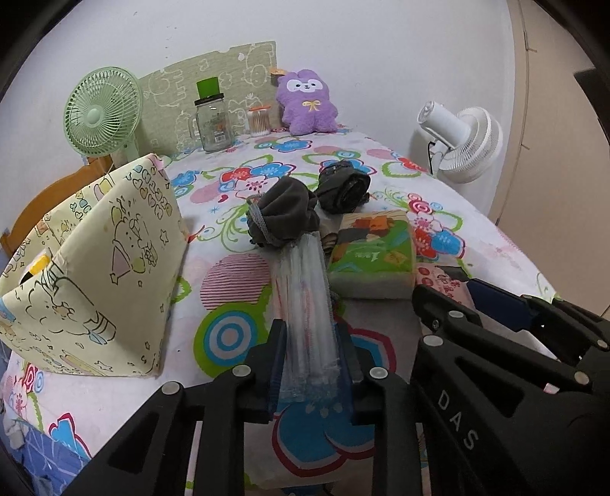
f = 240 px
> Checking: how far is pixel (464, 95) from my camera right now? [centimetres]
about 56.9 centimetres
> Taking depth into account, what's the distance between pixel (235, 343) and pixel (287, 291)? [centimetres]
about 4.8 centimetres
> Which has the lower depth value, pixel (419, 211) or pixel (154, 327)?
pixel (154, 327)
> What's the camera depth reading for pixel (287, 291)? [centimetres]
about 13.0 centimetres
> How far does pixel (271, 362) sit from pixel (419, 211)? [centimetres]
about 21.3 centimetres
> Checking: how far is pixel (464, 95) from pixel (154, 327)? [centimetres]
about 109.6 centimetres
